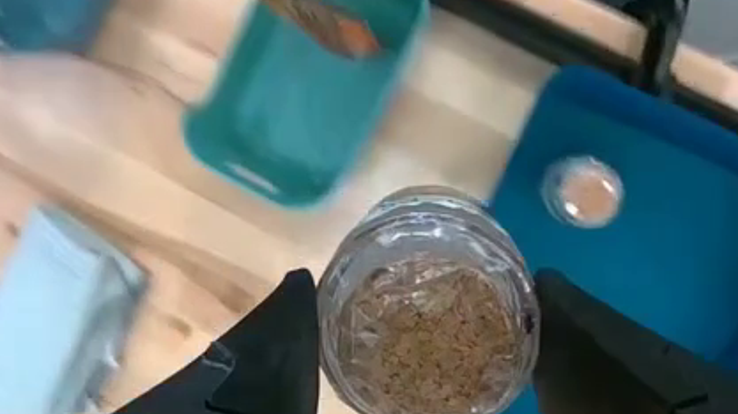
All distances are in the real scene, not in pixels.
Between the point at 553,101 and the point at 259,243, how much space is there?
215 millimetres

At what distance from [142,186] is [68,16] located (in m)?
0.13

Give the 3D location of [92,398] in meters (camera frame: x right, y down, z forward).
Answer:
(-0.205, 0.143, 0.430)

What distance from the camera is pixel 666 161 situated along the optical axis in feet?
1.16

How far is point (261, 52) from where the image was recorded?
0.38 m

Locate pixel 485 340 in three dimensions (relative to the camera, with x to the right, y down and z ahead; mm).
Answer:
(19, 21, 91)

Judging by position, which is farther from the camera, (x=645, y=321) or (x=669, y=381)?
(x=645, y=321)

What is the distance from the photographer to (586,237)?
0.37 m

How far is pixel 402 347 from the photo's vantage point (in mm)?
92

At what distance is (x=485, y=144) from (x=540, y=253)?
79mm

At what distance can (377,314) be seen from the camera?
0.09 m

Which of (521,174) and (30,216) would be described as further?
(30,216)

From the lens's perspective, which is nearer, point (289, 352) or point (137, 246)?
point (289, 352)

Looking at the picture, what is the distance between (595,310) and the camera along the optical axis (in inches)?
3.41

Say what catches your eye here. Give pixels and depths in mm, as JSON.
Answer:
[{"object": "jar", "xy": [430, 314], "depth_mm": 91}]

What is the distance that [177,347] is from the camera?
42.1cm

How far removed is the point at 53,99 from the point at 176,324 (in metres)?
0.18

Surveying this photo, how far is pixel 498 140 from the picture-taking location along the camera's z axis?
1.216ft
